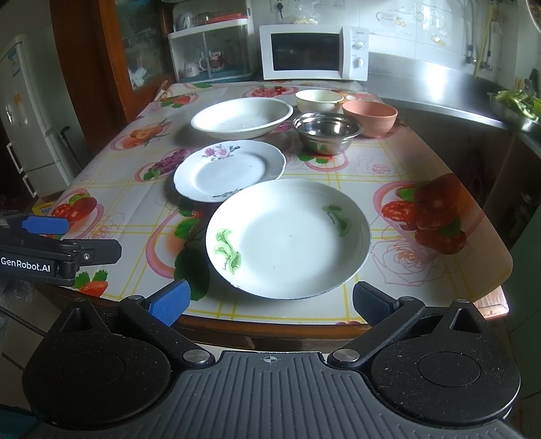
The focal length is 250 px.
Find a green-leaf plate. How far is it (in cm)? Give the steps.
Location: (287, 239)
Endpoints: (205, 239), (370, 239)
Apparent size = 370 - 205 = 165 px
Actual size ~ 17.6 cm
Distance from the camera = focal length * actual size / apparent size = 250 * 17.6 / 165 = 26.7 cm
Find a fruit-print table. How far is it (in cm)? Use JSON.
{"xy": [439, 162], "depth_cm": 32.7}
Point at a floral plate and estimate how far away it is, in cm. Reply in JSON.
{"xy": [230, 168], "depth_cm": 40.9}
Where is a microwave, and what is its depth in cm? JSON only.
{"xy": [312, 52], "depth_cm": 83.5}
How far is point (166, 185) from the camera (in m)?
0.403
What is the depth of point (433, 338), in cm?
5.7
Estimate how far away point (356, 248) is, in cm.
26.0
